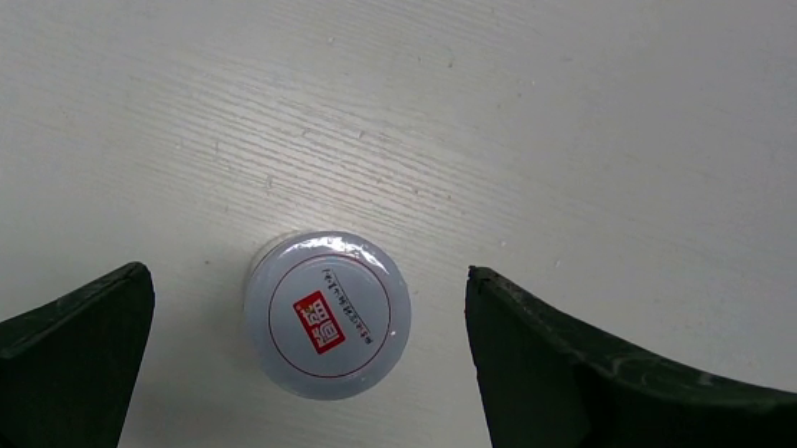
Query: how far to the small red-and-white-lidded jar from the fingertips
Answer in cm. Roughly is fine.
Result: 6 cm
